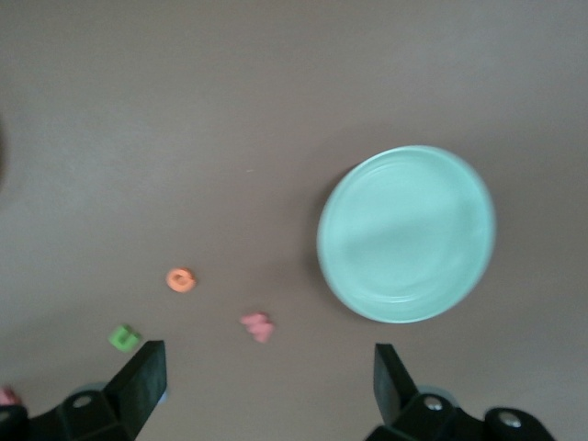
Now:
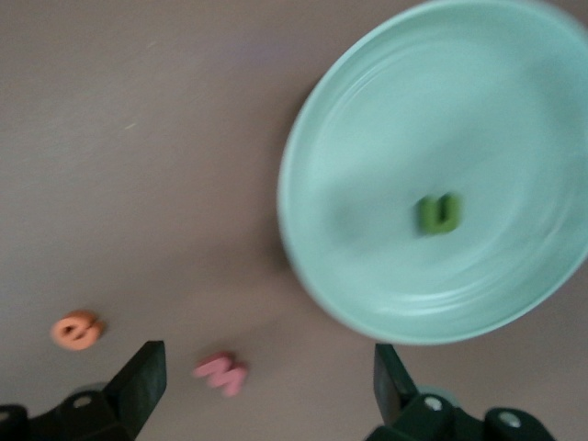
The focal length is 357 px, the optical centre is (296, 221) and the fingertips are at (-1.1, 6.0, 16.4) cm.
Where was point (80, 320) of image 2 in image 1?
[186, 273]
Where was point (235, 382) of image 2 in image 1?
[266, 332]
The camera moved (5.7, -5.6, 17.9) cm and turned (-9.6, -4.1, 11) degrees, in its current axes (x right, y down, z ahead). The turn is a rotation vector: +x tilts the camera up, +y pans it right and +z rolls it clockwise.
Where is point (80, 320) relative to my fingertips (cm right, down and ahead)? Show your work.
In image 1: (186, 273)
Lens distortion: small
Without the rotation = (186, 273) rotated by (9.6, 4.1, -11) degrees = (221, 230)
Disparity in x = 221 - 80 = 141 px
Pixels from centre = 221 - 296 = -75 px
Depth = (focal length * move right - pixels from centre * move ahead) / disparity = (357 * 5.7 - (-75) * 17.9) / 141 = (2034.9 - (-1342.5)) / 141 = 3377.4 / 141 = 24.0 cm
Right of the camera ~ -14.7 cm
Down from the camera ~ 6.7 cm
From the fingertips = (right, down, depth) - fingertips = (-14.7, 6.7, 24.0) - (-1.1, 6.0, 16.4) = (-13.6, 0.7, 7.6) cm
If I closed now, would that point be between the fingertips? no
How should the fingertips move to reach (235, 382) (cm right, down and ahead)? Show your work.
In image 1: (266, 332)
Lens distortion: small
Without the rotation = (266, 332) rotated by (9.6, 4.1, -11) degrees = (307, 270)
Disparity in y = 270 - 382 = -112 px
Pixels from centre = 270 - 221 = 49 px
Depth = (focal length * move down - pixels from centre * move ahead) / disparity = (357 * (-5.6) - 49 * 17.9) / (-112) = (-1999.2 - 877.1) / (-112) = -2876.3 / (-112) = 25.7 cm
Right of the camera = (x - centre x) * depth / focal length = (235 - 296) * 25.7 / 357 = -4.4 cm
Down from the camera = (y - centre y) * depth / focal length = (382 - 221) * 25.7 / 357 = 11.6 cm
From the fingertips = (right, down, depth) - fingertips = (-4.4, 11.6, 25.7) - (-1.1, 6.0, 16.4) = (-3.3, 5.6, 9.3) cm
If I closed now, would that point be between the fingertips? no
